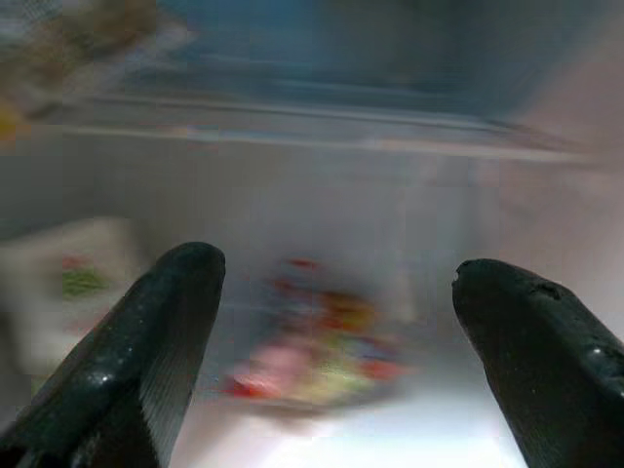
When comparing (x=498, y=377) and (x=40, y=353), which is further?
(x=40, y=353)

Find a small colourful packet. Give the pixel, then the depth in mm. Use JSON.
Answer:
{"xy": [312, 361], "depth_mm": 238}

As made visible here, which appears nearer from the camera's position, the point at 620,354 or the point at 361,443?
the point at 620,354

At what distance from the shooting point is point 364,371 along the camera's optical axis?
25.0cm

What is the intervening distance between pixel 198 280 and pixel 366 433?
0.196 meters

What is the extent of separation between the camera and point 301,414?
0.797 feet

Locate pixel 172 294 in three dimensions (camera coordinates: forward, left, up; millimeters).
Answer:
(69, 25, -11)

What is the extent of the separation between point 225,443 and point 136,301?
0.650 feet

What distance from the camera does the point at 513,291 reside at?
0.076 meters

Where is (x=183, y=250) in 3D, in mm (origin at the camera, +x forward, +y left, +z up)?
(87, 29, -5)

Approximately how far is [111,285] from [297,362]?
131mm

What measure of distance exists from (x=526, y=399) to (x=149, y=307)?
0.229ft

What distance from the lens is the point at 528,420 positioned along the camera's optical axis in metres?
0.073

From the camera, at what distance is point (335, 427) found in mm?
236

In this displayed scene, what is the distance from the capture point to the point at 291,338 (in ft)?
0.816

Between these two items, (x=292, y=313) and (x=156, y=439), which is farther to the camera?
(x=292, y=313)

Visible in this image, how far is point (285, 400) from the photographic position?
0.231m

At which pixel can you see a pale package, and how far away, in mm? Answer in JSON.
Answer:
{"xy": [72, 283], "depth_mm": 242}

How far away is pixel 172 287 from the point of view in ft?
0.231
